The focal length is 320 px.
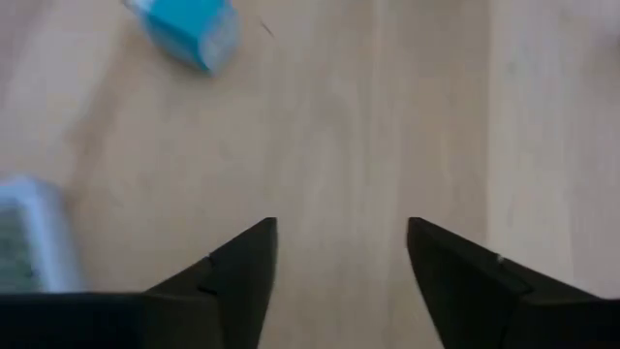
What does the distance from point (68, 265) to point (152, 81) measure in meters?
0.087

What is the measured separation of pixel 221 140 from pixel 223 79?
32 millimetres

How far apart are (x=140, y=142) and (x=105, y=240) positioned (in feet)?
0.148

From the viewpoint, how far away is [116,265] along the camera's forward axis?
12.7cm

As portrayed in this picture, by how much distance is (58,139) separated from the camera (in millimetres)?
137

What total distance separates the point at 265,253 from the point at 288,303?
2.12 inches

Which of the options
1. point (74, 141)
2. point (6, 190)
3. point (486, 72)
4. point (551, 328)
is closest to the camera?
point (551, 328)

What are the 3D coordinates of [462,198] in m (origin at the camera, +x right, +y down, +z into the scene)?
(0.076, 0.011, 0.157)

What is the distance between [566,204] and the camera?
16.5cm

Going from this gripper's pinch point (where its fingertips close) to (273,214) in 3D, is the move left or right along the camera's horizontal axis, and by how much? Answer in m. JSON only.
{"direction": "left", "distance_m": 0.028}

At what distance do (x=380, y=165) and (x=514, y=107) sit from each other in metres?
0.091

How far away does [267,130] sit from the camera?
0.153 m

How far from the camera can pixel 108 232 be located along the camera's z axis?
0.130 metres

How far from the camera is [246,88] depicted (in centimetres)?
15.7

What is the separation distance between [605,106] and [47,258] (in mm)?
292

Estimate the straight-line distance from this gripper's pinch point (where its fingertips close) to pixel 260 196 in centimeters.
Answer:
4.9

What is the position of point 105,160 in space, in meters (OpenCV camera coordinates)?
(-0.091, -0.007, 0.138)

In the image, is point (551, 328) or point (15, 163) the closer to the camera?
point (551, 328)

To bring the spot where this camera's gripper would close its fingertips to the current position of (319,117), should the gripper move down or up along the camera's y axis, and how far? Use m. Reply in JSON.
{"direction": "up", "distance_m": 0.048}

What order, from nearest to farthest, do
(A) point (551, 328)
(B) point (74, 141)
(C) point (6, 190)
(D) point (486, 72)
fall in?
1. (A) point (551, 328)
2. (C) point (6, 190)
3. (B) point (74, 141)
4. (D) point (486, 72)

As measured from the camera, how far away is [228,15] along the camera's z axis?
0.458 ft

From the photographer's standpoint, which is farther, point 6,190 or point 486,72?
point 486,72

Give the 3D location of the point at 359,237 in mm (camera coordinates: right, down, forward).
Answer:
(22, 28, 144)

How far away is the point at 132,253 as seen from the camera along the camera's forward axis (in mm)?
129

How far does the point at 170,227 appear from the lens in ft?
0.439

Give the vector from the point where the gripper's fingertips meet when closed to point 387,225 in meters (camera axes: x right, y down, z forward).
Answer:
(0.025, 0.005, 0.038)

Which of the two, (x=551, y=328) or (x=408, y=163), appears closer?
(x=551, y=328)
